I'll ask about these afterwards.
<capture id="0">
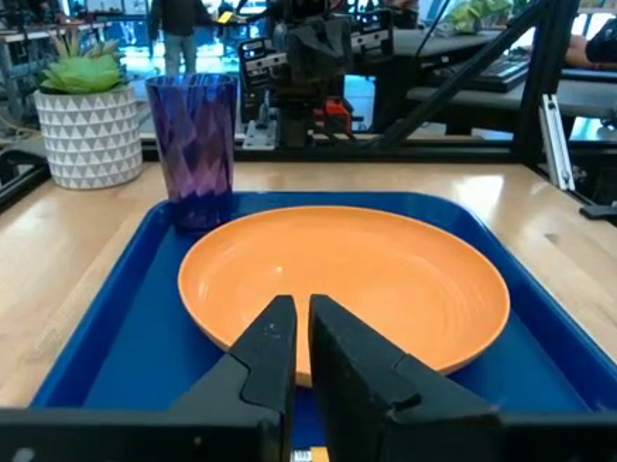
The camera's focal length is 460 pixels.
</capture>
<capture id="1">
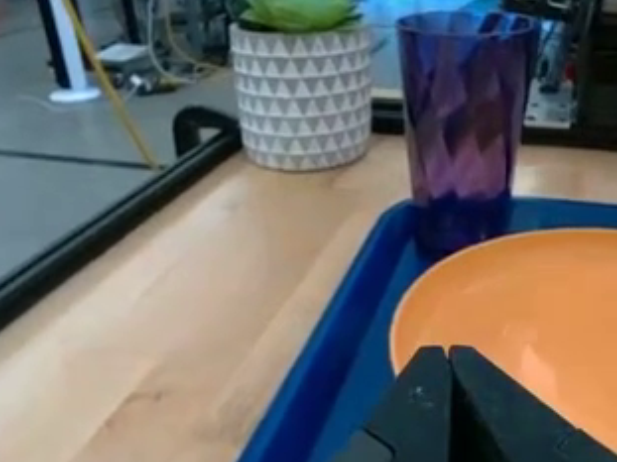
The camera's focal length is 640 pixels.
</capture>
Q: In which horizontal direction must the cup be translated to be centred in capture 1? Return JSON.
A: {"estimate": "left"}
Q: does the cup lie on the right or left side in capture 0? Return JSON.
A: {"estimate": "left"}
